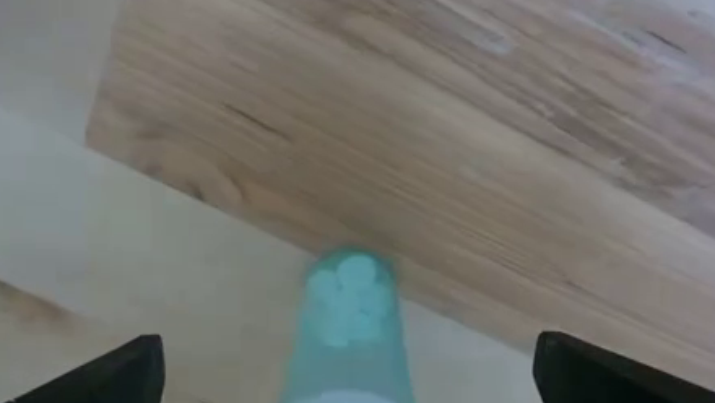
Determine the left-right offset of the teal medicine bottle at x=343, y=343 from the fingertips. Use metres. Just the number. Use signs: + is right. -0.002
